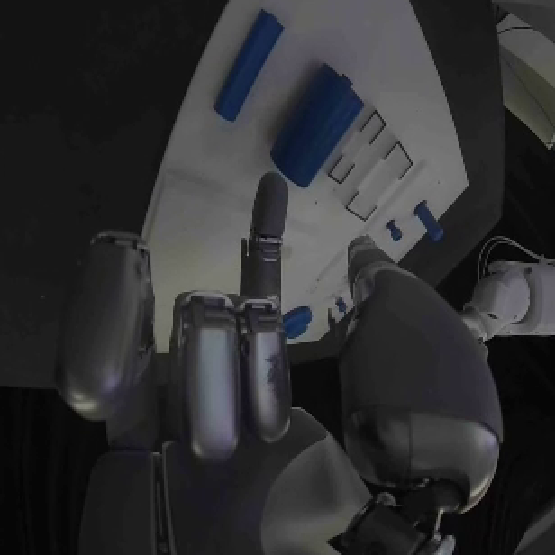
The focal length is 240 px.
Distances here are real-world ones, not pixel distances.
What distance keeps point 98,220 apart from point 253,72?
0.425ft

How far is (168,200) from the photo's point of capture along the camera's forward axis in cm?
15.1

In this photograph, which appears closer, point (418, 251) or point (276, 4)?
point (276, 4)

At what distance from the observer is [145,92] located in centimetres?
10.4

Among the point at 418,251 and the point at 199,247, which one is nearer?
the point at 199,247

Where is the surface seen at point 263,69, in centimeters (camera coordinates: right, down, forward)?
(-0.8, -9.5, 11.9)

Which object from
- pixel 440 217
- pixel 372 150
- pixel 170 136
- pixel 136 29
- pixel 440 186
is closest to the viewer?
pixel 136 29

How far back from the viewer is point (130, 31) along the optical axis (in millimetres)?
81

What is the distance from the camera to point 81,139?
0.340 ft

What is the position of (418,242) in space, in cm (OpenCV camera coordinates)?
(24.1, -4.8, 37.1)

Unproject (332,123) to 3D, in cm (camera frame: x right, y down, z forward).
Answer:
(3.2, -7.2, 12.9)

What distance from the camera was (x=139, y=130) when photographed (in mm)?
117

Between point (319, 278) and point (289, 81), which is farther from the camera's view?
point (319, 278)

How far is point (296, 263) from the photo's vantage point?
0.865 feet

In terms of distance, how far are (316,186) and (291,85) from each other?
82 mm

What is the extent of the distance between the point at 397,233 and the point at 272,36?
0.230 metres

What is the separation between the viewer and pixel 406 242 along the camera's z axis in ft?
1.113

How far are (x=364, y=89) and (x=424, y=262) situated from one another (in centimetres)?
39.6

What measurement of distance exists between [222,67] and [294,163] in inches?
2.43

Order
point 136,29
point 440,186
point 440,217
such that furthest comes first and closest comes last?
point 440,217 → point 440,186 → point 136,29

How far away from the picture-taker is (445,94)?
0.173m

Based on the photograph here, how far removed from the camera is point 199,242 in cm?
18.3

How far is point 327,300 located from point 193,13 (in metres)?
0.332
